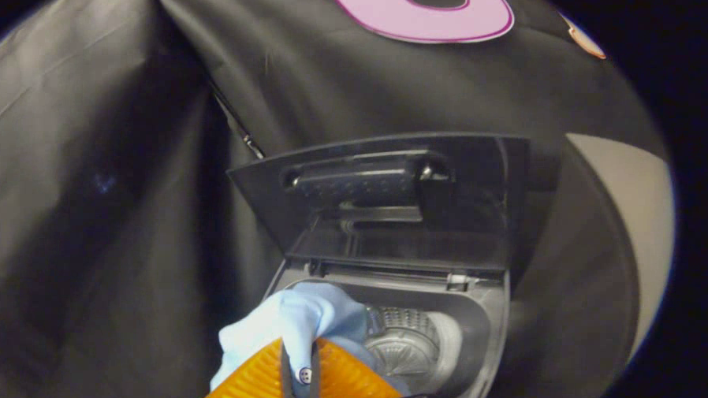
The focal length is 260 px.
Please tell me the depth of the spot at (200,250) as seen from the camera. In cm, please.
Approximately 40.2 centimetres.
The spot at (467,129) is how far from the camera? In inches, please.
Somewhere near 14.1 inches.
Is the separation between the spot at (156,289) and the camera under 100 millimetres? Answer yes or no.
no
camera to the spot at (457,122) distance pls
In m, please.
Approximately 0.357 metres.
